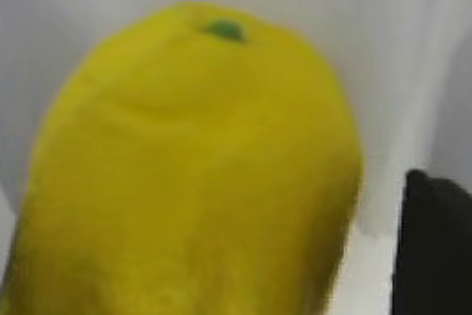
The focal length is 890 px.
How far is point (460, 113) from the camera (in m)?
0.14
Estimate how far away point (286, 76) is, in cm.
10.9
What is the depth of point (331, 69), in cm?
13.7
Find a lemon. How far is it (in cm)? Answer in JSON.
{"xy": [178, 254], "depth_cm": 9.8}
